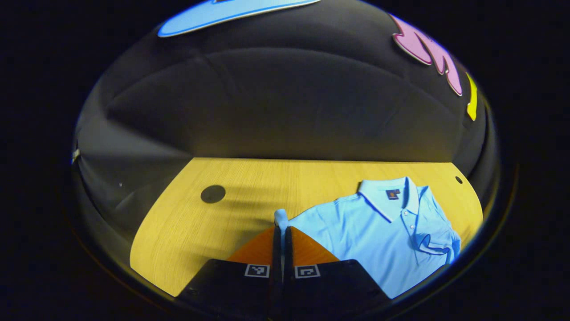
**Looking at this photo, is pixel x=295, y=62 or pixel x=278, y=101 farther from where the picture was taken? Answer in a sentence.**
For pixel x=295, y=62 versus pixel x=278, y=101, the deeper object is pixel x=278, y=101.

**Looking at this photo, is pixel x=328, y=66 or pixel x=279, y=115 farther from where the picture was taken? Answer in a sentence.**
For pixel x=328, y=66 versus pixel x=279, y=115, the deeper object is pixel x=279, y=115.

**Looking at this photo, is pixel x=282, y=137 or the light blue polo shirt located at x=378, y=236 farther from where the picture was taken? Answer in a sentence.**
For pixel x=282, y=137 versus the light blue polo shirt located at x=378, y=236, the deeper object is pixel x=282, y=137.

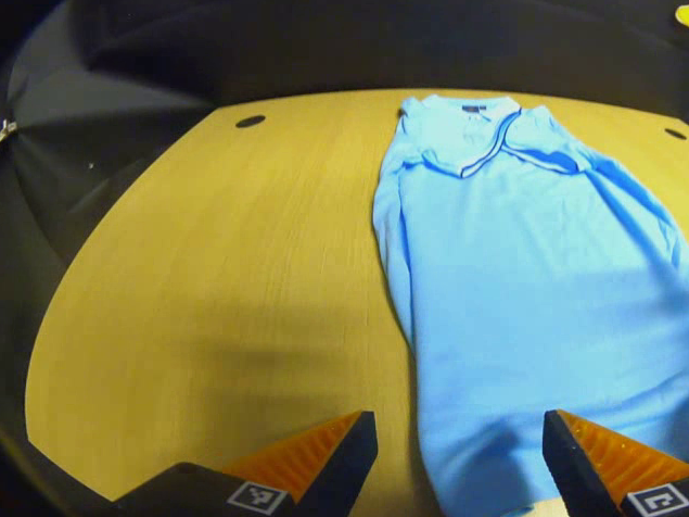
**Looking at this photo, is the yellow wooden table located at x=205, y=300 or the light blue shirt located at x=532, y=300 farther from where the picture was taken? Answer in a sentence.**
For the yellow wooden table located at x=205, y=300 versus the light blue shirt located at x=532, y=300, the deeper object is the yellow wooden table.

**Looking at this photo, is pixel x=181, y=380 or pixel x=595, y=123 farther from where the picture was taken? Answer in a sentence.**
For pixel x=181, y=380 versus pixel x=595, y=123, the deeper object is pixel x=595, y=123.

**Looking at this photo, is pixel x=281, y=434 or pixel x=351, y=281 farther from where the picture was taken? Answer in a sentence.**
For pixel x=281, y=434 versus pixel x=351, y=281, the deeper object is pixel x=351, y=281.

